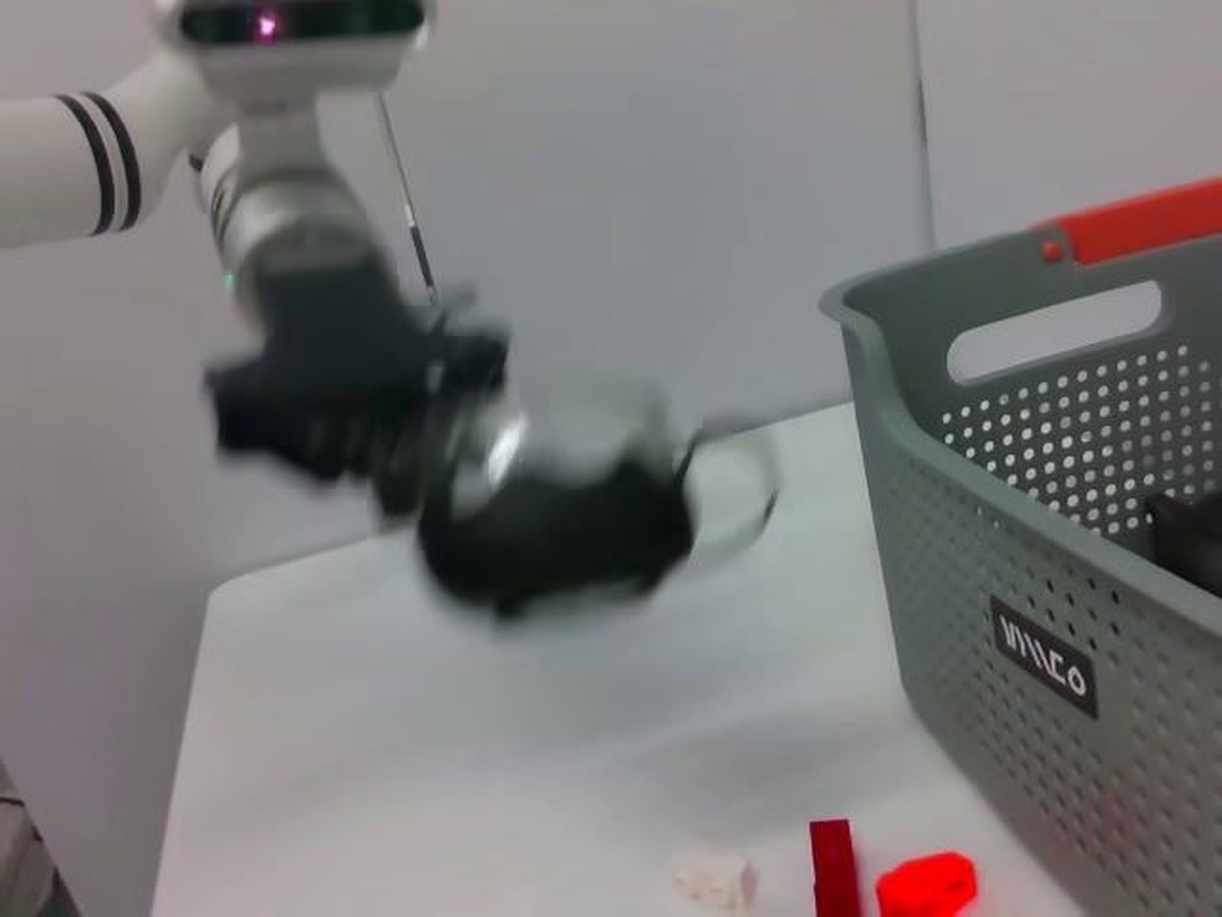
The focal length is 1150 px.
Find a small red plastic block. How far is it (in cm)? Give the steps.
Pixel: (936, 887)
Opposite edges: (877, 884), (976, 884)
Span in pixels = 976 - 877 = 99 px
Actual span ≈ 3.8 cm
Depth = focal length * actual span / span in pixels = 1150 * 3.8 / 99 = 44.1 cm
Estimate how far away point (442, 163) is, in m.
0.82
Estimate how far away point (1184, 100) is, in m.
0.91
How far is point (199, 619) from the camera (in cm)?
89.6
